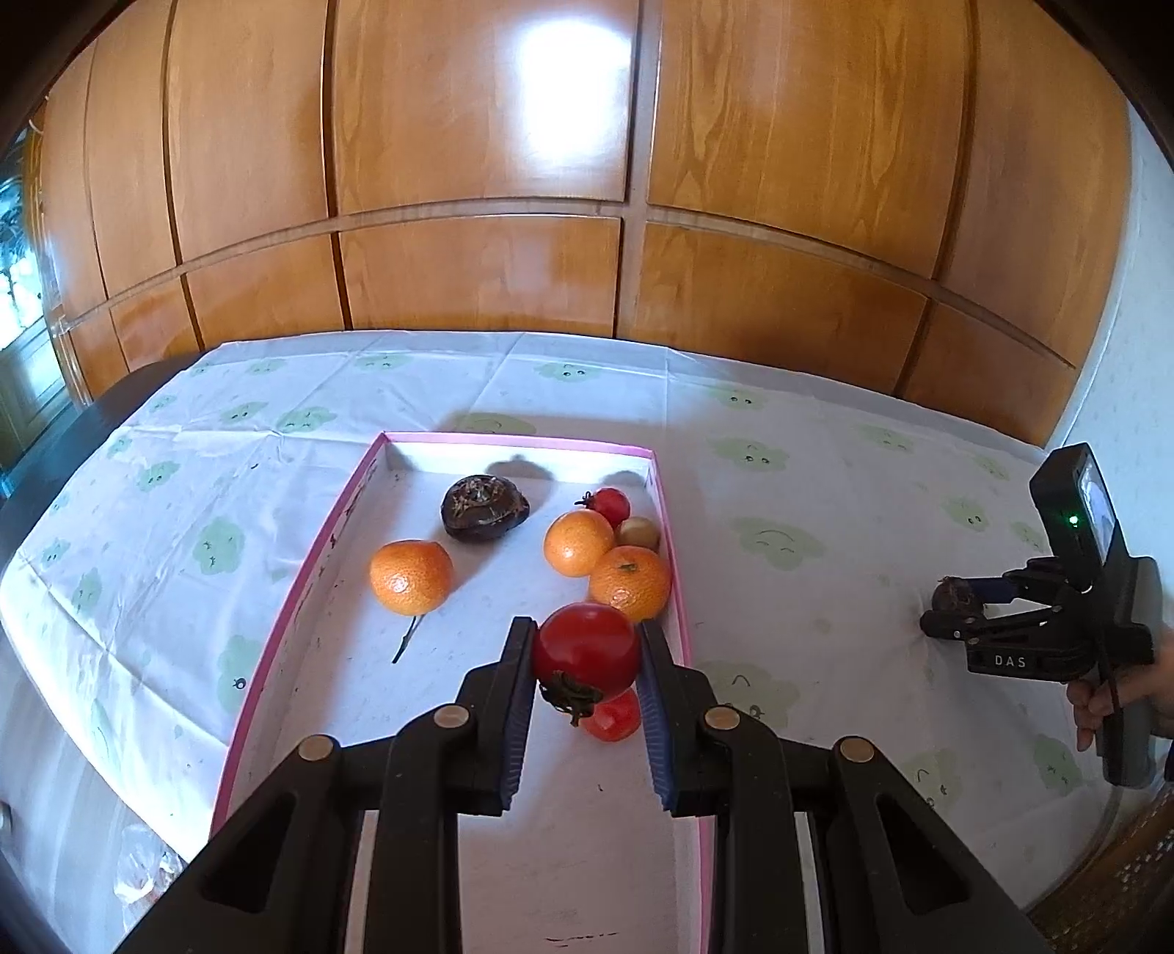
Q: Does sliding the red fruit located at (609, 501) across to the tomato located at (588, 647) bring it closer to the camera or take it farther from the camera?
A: closer
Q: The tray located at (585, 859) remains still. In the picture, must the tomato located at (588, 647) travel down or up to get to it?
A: down
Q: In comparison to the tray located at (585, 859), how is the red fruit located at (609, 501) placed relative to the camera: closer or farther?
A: farther
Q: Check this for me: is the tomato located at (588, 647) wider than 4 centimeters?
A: no
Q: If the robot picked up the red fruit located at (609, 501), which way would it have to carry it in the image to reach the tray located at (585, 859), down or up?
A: down
